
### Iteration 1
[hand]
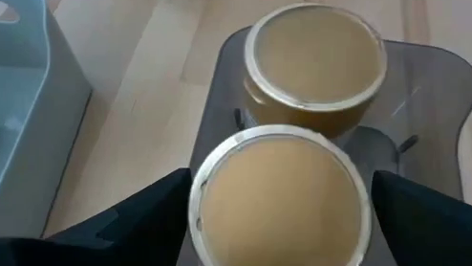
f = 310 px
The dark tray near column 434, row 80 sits 26.1 cm from the camera.
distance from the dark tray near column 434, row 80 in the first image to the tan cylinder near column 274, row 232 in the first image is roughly 24.6 cm

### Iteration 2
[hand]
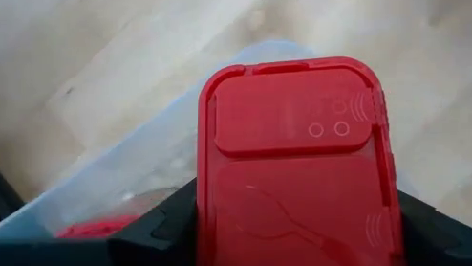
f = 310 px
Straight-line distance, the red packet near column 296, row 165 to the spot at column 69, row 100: 20.8 cm.

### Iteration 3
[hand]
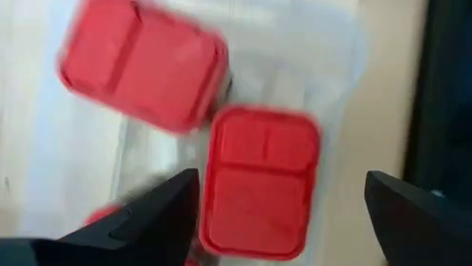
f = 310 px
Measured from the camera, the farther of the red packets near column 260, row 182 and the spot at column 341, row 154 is the spot at column 341, row 154.
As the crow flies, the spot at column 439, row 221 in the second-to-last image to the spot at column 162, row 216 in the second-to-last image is 6.2 cm.
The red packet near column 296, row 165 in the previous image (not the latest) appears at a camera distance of 7.4 cm.
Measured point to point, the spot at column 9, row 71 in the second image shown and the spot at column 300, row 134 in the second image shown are 24.3 cm apart.
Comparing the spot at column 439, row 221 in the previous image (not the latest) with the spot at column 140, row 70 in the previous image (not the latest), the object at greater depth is the spot at column 140, row 70 in the previous image (not the latest).
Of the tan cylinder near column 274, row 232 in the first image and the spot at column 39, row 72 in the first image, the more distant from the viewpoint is the spot at column 39, row 72 in the first image.
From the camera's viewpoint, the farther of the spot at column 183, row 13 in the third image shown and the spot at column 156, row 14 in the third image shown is the spot at column 183, row 13 in the third image shown.
